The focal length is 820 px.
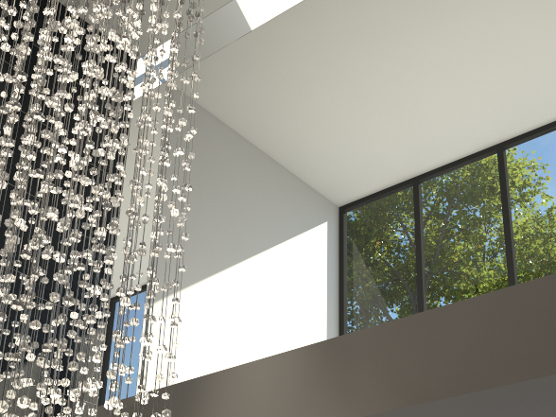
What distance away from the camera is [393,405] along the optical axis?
404cm

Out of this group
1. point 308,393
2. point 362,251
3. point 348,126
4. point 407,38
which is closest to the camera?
point 308,393

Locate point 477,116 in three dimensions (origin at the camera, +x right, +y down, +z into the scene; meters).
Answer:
(1.69, -0.76, 7.02)

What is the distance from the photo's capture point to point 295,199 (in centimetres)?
772

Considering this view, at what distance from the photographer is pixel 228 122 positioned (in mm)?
7243

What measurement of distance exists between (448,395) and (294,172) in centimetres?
421

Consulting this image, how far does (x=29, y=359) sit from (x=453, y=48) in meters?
4.33

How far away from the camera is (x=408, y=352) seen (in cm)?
413

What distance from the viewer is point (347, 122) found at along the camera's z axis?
717 centimetres

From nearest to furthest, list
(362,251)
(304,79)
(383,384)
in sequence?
(383,384) → (304,79) → (362,251)

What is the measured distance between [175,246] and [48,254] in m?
0.61

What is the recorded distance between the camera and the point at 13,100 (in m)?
4.11

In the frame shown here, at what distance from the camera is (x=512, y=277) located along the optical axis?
6.59 meters

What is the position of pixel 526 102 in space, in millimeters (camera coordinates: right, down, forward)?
(2048, -862, 6839)

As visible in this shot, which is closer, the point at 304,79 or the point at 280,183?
the point at 304,79

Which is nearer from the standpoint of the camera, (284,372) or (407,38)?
(284,372)

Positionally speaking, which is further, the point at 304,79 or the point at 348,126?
the point at 348,126

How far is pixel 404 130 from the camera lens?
7215 millimetres

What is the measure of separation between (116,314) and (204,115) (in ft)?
7.07

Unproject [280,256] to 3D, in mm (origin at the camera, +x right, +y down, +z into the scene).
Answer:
(22, 429, 7241)

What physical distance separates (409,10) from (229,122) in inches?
74.9

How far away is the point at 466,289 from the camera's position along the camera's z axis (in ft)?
22.5

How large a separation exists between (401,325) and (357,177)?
373cm
